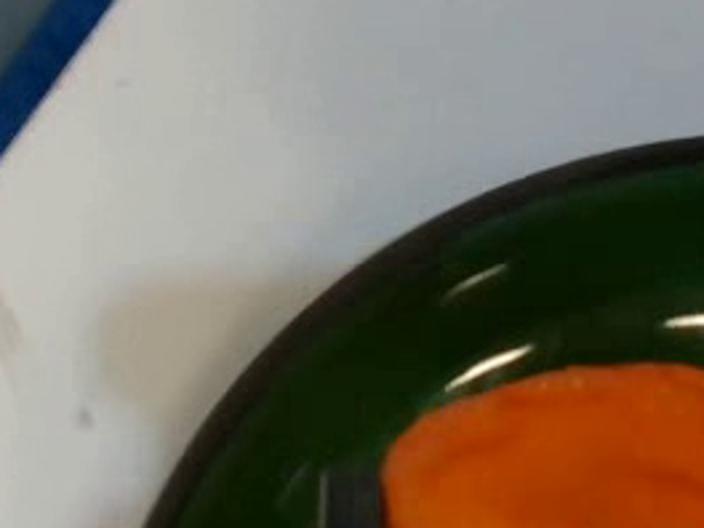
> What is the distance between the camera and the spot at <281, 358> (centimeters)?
27.6
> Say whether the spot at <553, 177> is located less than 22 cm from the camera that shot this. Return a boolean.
false
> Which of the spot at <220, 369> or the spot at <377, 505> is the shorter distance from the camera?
spot at <377, 505>
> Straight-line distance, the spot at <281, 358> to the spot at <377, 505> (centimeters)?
10.8
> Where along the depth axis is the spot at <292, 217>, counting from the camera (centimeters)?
30.3
